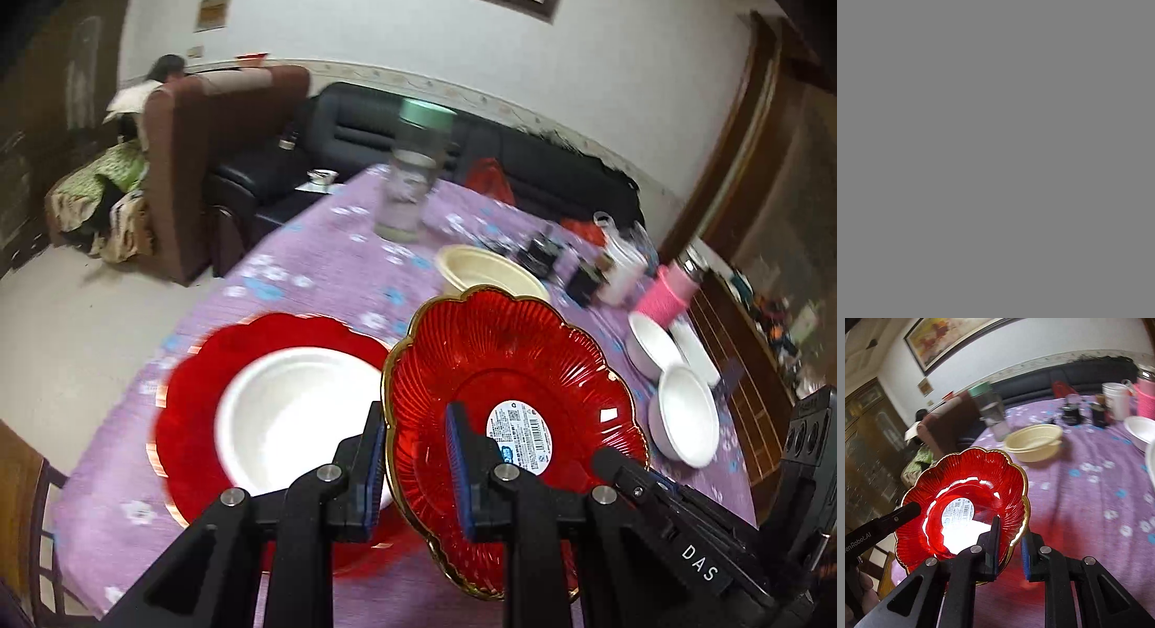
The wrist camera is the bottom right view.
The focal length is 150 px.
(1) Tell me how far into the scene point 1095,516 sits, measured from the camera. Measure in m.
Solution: Close to 0.189 m.
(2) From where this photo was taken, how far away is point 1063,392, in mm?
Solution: 810 mm, roughly.
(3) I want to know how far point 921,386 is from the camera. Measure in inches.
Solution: Estimated at 78.6 in.
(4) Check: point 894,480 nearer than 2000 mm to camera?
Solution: No.
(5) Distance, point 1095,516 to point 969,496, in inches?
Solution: It's about 7.5 in.
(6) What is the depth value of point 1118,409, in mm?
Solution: Maybe 295 mm.
